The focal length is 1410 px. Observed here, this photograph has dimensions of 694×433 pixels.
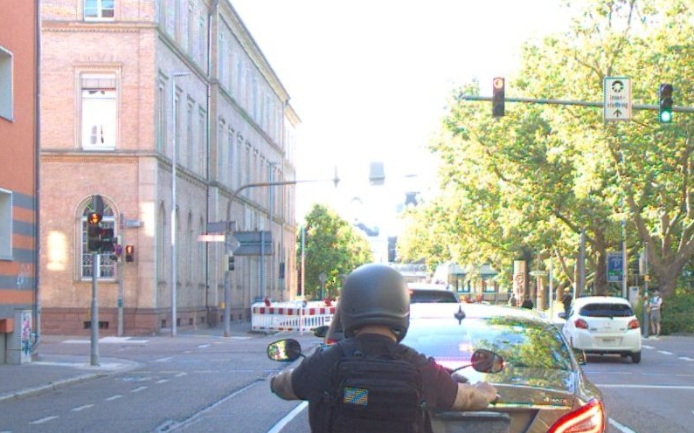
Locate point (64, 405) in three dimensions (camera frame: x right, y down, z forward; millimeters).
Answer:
(-4033, 2592, 20418)

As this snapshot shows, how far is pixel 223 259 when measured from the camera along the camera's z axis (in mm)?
63801

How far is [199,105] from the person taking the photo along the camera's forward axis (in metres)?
58.9

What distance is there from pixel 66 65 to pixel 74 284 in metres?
7.13

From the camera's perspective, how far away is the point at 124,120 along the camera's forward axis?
49017 mm

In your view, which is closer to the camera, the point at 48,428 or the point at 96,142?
the point at 48,428

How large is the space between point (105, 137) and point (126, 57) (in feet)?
8.86

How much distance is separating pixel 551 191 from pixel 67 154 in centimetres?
3032

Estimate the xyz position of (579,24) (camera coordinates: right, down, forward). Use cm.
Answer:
(853, -676, 5184)

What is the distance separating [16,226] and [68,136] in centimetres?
1933

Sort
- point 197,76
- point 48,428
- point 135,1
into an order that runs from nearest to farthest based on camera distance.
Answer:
point 48,428 < point 135,1 < point 197,76

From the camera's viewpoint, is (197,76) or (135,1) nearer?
(135,1)

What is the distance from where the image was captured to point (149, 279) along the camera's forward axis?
160 ft

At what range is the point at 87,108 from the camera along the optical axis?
4961 centimetres

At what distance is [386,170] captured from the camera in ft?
171

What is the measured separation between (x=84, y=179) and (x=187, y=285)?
26.7 ft

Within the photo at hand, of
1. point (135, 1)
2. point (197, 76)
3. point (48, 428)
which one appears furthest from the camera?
point (197, 76)

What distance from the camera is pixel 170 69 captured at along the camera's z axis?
52.1m

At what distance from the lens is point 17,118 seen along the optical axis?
30.3 meters

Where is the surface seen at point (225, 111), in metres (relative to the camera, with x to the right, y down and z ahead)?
(-5.47, -4.50, 64.66)

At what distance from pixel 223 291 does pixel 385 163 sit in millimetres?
13824

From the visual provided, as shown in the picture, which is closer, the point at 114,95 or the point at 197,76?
the point at 114,95

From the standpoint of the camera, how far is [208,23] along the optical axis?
61.4m
